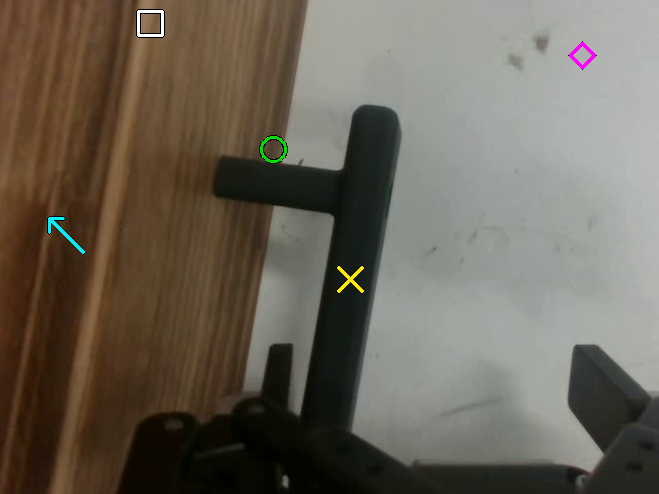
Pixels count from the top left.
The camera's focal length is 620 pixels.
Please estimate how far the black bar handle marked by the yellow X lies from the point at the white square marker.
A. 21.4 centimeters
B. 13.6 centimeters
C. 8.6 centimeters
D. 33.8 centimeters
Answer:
C
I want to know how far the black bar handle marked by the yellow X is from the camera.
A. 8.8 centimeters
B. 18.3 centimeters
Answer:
B
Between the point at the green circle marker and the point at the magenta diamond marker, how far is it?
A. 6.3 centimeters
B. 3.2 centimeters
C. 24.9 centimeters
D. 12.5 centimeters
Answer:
D
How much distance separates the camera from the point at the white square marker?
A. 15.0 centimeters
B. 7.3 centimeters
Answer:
A
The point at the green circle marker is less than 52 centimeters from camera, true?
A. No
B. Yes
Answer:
B
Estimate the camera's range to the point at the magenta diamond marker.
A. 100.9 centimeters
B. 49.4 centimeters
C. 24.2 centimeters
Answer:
C
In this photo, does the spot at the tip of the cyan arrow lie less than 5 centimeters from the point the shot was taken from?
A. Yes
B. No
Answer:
B
